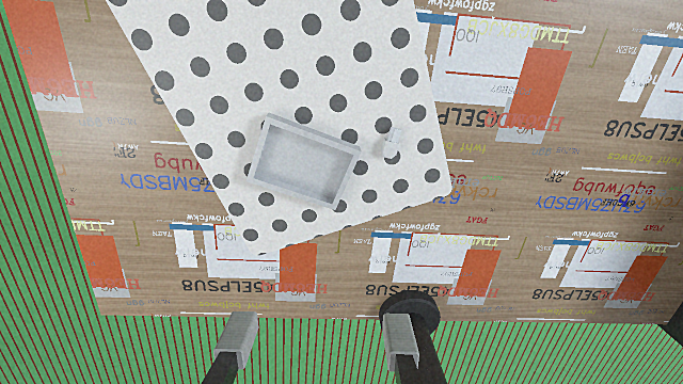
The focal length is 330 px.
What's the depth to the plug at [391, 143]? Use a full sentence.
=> Looking through the camera, the plug at [391, 143] is about 370 mm away.
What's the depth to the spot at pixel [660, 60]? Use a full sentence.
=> Looking through the camera, the spot at pixel [660, 60] is about 359 mm away.
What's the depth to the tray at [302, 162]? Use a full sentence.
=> Looking through the camera, the tray at [302, 162] is about 383 mm away.
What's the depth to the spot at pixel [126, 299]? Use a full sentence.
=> Looking through the camera, the spot at pixel [126, 299] is about 460 mm away.
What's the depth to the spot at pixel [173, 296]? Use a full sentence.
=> Looking through the camera, the spot at pixel [173, 296] is about 463 mm away.
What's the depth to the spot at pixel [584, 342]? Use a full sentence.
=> Looking through the camera, the spot at pixel [584, 342] is about 1705 mm away.
